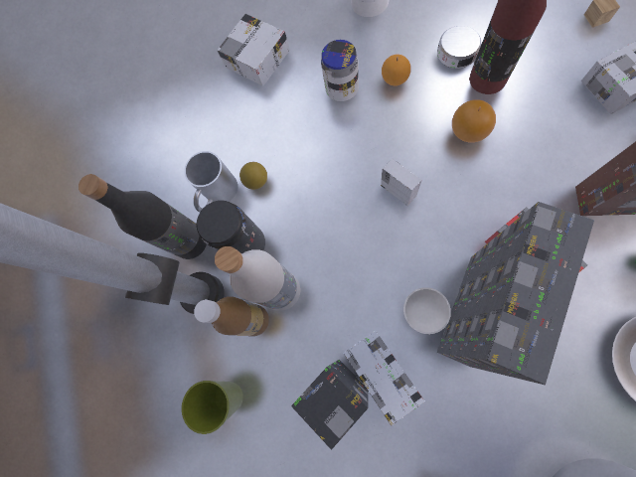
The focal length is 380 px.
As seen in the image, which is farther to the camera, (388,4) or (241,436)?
(388,4)

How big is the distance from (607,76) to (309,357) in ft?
2.517

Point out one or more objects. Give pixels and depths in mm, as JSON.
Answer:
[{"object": "mug", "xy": [206, 173], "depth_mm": 805}, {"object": "box", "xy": [333, 402], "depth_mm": 479}, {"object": "bottle", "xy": [258, 277], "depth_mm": 526}]

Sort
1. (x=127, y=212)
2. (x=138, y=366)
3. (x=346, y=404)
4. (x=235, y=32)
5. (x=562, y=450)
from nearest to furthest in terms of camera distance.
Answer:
(x=346, y=404) < (x=127, y=212) < (x=562, y=450) < (x=138, y=366) < (x=235, y=32)

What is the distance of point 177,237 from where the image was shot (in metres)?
0.681

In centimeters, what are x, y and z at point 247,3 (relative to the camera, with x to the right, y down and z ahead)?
(-17.2, -57.9, 94.3)

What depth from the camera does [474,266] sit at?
0.647 meters

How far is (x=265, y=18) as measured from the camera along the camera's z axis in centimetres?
92.4

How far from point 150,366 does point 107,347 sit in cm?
10.1

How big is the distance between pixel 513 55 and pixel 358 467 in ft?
2.539

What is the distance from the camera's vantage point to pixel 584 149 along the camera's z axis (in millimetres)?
743

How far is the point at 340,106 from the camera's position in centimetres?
83.5

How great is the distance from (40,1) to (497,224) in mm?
1289

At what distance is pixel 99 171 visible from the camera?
0.870m

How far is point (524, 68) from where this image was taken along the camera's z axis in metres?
0.804

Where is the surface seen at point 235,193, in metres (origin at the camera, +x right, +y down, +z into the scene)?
(-0.175, -0.095, 0.807)

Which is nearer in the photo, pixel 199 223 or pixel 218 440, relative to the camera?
pixel 199 223

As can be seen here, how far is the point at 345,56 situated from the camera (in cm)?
74.0
